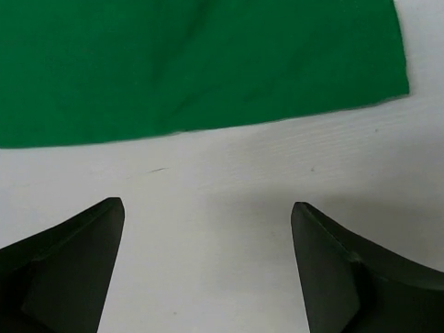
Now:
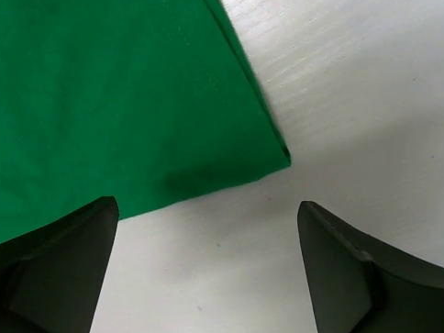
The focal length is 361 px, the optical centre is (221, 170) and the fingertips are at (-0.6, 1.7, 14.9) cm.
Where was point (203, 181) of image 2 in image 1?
[318, 101]
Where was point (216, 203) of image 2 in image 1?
[324, 126]
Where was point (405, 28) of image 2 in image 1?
out of view
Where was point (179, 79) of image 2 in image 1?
out of view
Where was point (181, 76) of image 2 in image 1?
out of view
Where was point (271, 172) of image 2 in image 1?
[388, 101]
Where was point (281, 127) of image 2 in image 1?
[410, 56]
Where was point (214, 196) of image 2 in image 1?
[324, 118]
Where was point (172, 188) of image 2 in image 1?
[285, 104]
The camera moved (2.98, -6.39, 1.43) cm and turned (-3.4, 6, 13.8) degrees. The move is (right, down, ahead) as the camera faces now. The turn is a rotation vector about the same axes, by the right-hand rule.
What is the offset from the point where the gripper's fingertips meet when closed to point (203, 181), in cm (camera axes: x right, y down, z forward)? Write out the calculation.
Same point in image 1: (318, 101)
Lens distortion: small
With the camera's turn undone = (318, 101) rotated by (3.4, -6, -13.8) degrees = (258, 64)
Shift in y = 64 - 181 = -117 px
Pixels from centre = 64 - 170 = -106 px
Depth = (focal length * move down - pixels from centre * move ahead) / shift = (361 * (-6.39) - (-106) * 1.43) / (-117) = (-2306.79 - (-151.58)) / (-117) = -2155.21 / (-117) = 18.4 cm
Right of the camera = (x - centre x) * depth / focal length = (203 - 221) * 18.4 / 361 = -0.9 cm
Down from the camera = (y - centre y) * depth / focal length = (181 - 170) * 18.4 / 361 = 0.6 cm
From the fingertips = (right, down, depth) - fingertips = (-0.9, 0.6, 18.4) - (-0.6, 1.7, 14.9) = (-0.3, -1.1, 3.5) cm
Is that point where the fingertips would close? no
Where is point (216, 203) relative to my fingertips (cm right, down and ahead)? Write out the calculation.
Same point in image 1: (324, 126)
Lens distortion: small
With the camera's turn undone = (324, 126) rotated by (3.4, -6, -13.8) degrees = (270, 87)
Shift in y = 87 - 203 = -116 px
Pixels from centre = 87 - 170 = -83 px
Depth = (focal length * move down - pixels from centre * move ahead) / shift = (361 * (-6.39) - (-83) * 1.43) / (-116) = (-2306.79 - (-118.69)) / (-116) = -2188.1 / (-116) = 18.9 cm
Right of the camera = (x - centre x) * depth / focal length = (216 - 221) * 18.9 / 361 = -0.3 cm
Down from the camera = (y - centre y) * depth / focal length = (203 - 170) * 18.9 / 361 = 1.7 cm
From the fingertips = (right, down, depth) - fingertips = (-0.3, 1.7, 18.9) - (-0.6, 1.7, 14.9) = (0.3, 0.0, 4.0) cm
Is that point where the fingertips would close? no
